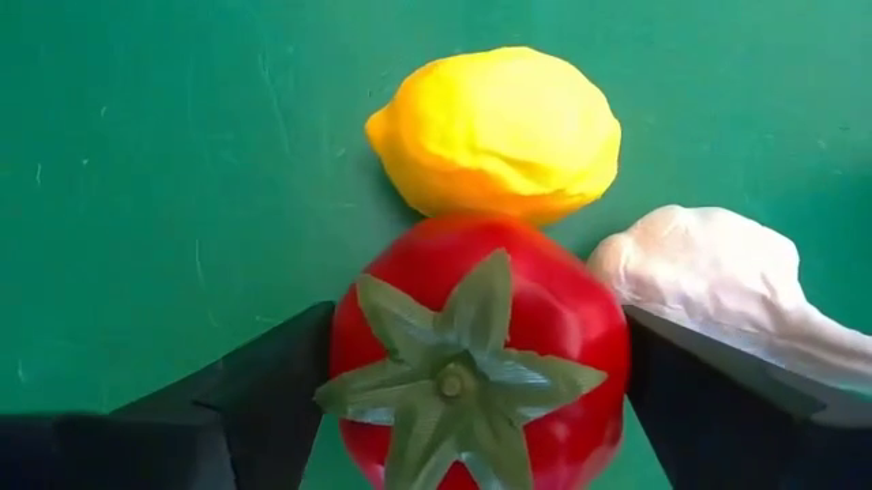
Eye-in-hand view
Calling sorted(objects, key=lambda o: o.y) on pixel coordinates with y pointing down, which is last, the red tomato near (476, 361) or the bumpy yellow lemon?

the red tomato

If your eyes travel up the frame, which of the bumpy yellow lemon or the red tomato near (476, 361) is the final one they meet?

the bumpy yellow lemon

